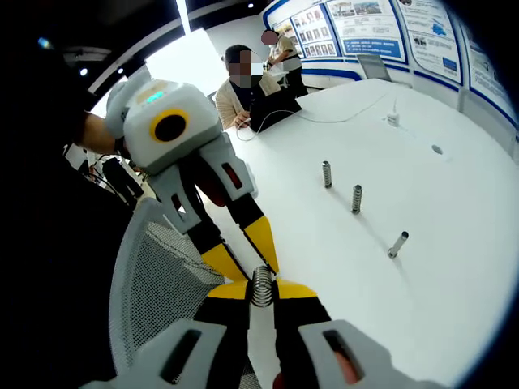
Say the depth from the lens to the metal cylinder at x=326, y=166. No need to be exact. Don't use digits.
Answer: Two hundred seventy-seven millimetres.
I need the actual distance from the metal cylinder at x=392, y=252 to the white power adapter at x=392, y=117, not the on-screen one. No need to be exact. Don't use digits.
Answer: Four hundred six millimetres.
